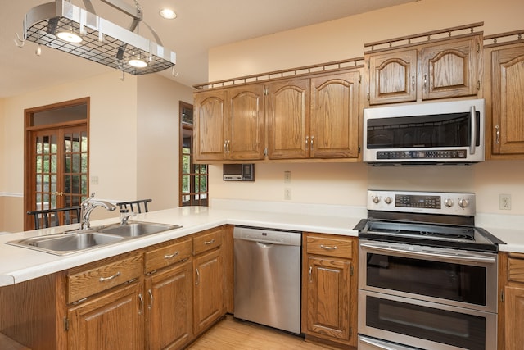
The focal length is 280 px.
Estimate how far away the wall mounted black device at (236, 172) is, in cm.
308.0
